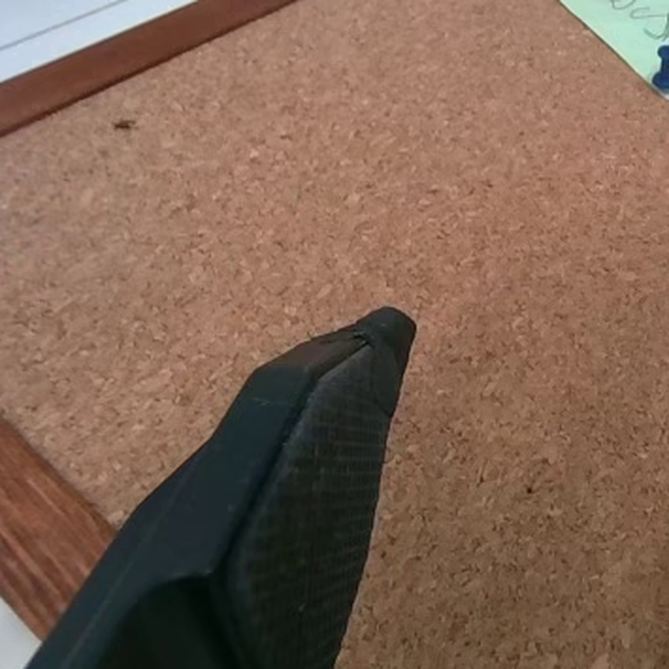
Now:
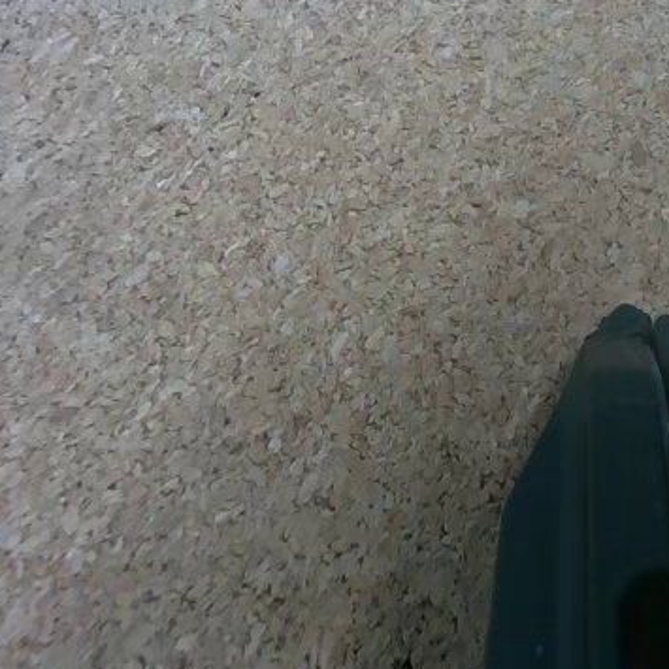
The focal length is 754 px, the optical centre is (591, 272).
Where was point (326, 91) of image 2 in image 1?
[529, 192]
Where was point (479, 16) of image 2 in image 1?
[622, 172]
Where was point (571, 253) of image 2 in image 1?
[656, 305]
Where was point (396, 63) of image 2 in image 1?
[571, 186]
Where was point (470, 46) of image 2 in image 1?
[614, 186]
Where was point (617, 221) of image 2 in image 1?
out of view
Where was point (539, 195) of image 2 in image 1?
[642, 271]
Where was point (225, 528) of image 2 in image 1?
[439, 399]
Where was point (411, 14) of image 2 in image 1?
[583, 163]
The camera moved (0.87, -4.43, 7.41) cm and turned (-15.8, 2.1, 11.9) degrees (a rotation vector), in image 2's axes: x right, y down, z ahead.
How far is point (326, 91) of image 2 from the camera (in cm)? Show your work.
Match in image 1: (529, 192)
Lens distortion: small
Corrected for the turn = (529, 192) rotated by (15.8, -2.1, -11.9) degrees = (457, -10)
Parallax in x = 457 − 326 = 131 px
Pixels from centre = 457 − 591 = -134 px
Depth = (focal length × move right − pixels from centre × move ahead) / parallax = (754 × 0.87 − (-134) × 7.41) / 131 = (655.98 − (-992.94)) / 131 = 1648.92 / 131 = 12.6 cm
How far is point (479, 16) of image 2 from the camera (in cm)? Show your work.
Match in image 1: (622, 172)
Lens distortion: small
Corrected for the turn = (622, 172) rotated by (15.8, -2.1, -11.9) degrees = (550, -54)
Parallax in x = 550 − 479 = 71 px
Pixels from centre = 550 − 591 = -41 px
Depth = (focal length × move right − pixels from centre × move ahead) / parallax = (754 × 0.87 − (-41) × 7.41) / 71 = (655.98 − (-303.81)) / 71 = 959.79 / 71 = 13.5 cm
